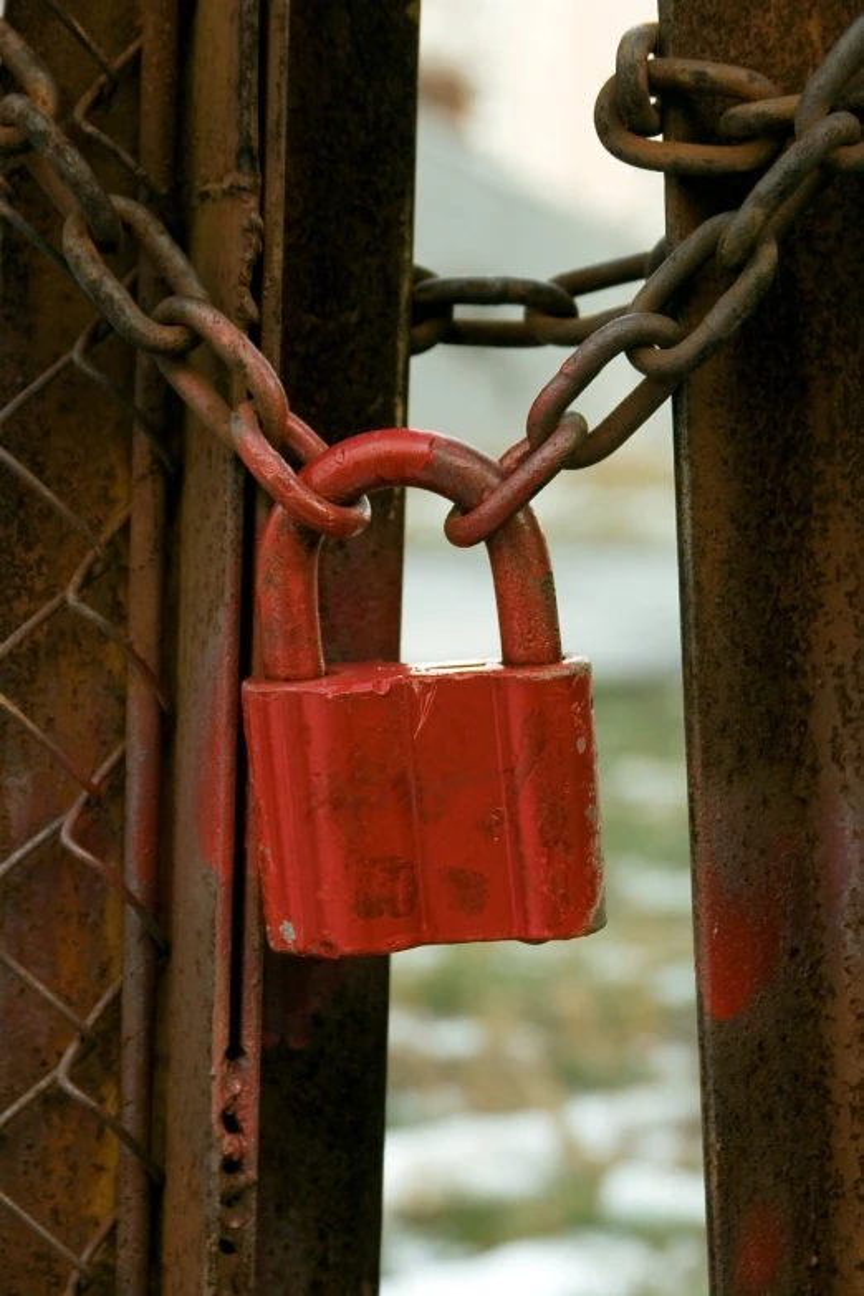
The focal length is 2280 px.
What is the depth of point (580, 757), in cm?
39.2
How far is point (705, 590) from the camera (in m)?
0.418
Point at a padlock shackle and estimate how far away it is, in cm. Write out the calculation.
Position in the image: (371, 477)
Opposite edges: (259, 556), (543, 540)
Size in pixels = sqrt((543 - 259)^2 + (556 - 540)^2) = 284 px
Physical size ≈ 4.9 cm
Depth = focal length * physical size / size in pixels = 2280 * 4.9 / 284 = 39.3 cm
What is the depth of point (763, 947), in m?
0.422
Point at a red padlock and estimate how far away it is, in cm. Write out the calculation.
Position in the image: (417, 747)
Opposite edges: (383, 434), (442, 940)
Size in pixels = sqrt((442 - 383)^2 + (940 - 434)^2) = 509 px
Physical size ≈ 8.7 cm
Depth = focal length * physical size / size in pixels = 2280 * 8.7 / 509 = 39.0 cm
